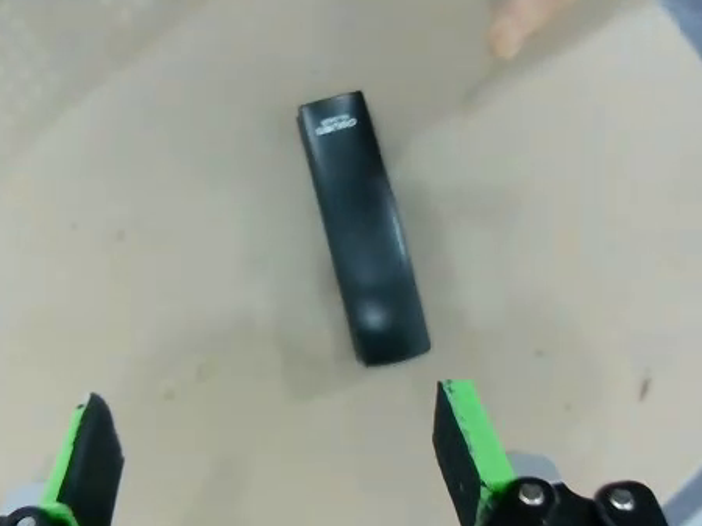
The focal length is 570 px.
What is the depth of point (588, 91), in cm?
25.7
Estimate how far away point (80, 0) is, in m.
0.259
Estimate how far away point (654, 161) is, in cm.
25.8
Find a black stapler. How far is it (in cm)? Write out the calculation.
Location: (362, 228)
Opposite edges: (330, 98), (396, 360)
Apparent size = sqrt((396 - 330)^2 + (360 - 98)^2) = 270 px
Actual size ≈ 10.8 cm
Depth = focal length * actual size / apparent size = 570 * 10.8 / 270 = 22.8 cm
